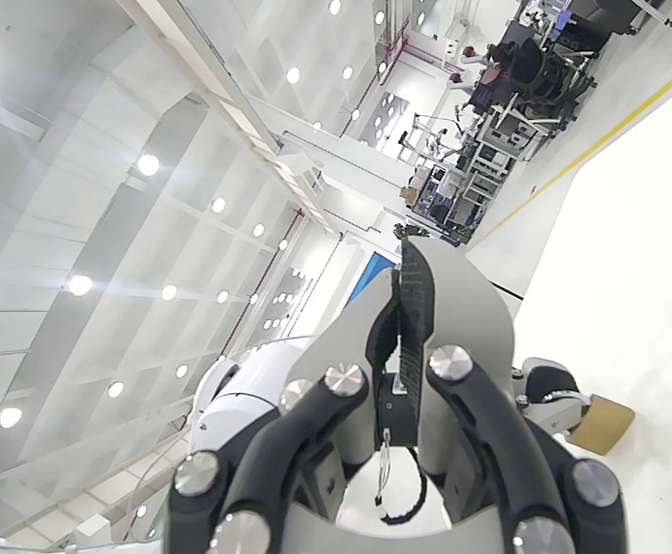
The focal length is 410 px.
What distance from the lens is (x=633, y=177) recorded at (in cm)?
43.6

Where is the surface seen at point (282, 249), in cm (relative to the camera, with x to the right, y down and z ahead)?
(-81.9, -48.6, 655.1)

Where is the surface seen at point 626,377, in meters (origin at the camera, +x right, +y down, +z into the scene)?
(0.236, 0.081, 0.311)

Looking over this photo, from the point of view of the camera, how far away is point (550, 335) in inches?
19.32

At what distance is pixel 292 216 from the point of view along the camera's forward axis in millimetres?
6528

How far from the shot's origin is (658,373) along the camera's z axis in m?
0.28

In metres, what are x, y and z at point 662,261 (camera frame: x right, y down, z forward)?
(0.281, -0.014, 0.323)

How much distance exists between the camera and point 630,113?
255.0 centimetres

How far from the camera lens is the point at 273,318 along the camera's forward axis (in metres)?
6.58

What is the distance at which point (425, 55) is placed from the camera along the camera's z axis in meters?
5.79

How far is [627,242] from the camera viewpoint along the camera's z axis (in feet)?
1.29

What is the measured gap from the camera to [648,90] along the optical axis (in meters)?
2.41
